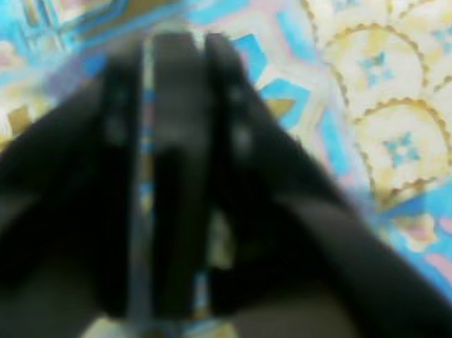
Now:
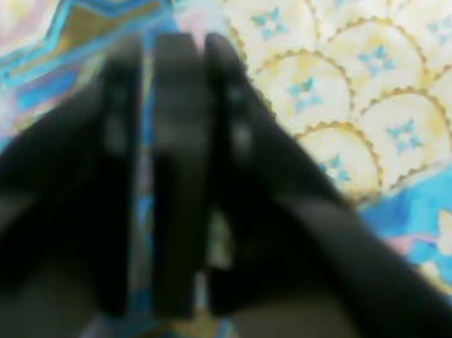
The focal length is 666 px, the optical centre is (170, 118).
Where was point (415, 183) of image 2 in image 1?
out of view
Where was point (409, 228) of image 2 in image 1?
out of view
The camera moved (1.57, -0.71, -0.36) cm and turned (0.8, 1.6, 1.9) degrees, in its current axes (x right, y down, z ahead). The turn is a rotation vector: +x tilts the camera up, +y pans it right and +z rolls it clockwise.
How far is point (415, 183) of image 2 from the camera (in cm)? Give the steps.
Match in image 1: out of view, so can't triangulate
Estimated depth: about 22.5 cm
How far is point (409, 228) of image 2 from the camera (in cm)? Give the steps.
Match in image 1: out of view, so can't triangulate
Estimated depth: about 22.3 cm
